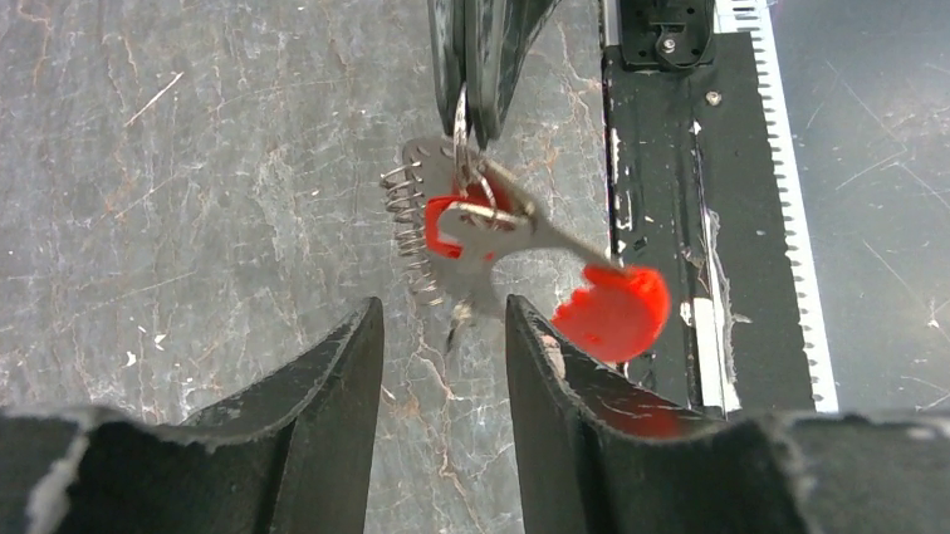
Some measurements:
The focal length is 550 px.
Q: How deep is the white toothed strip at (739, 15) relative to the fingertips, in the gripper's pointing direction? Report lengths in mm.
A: 335
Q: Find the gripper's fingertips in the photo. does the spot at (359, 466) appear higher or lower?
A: lower
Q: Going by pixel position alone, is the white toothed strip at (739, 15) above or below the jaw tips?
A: above
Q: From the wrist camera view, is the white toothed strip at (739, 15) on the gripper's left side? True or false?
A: false
